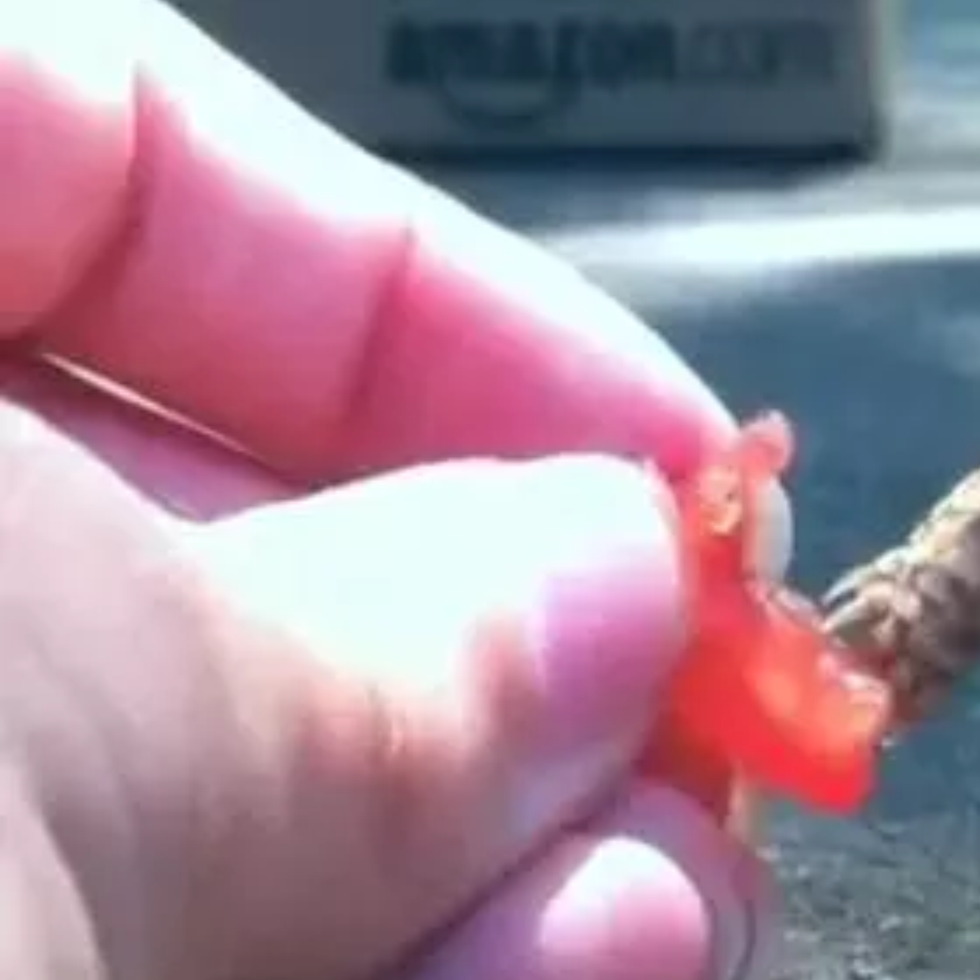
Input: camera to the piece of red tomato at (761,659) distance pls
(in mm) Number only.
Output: 361
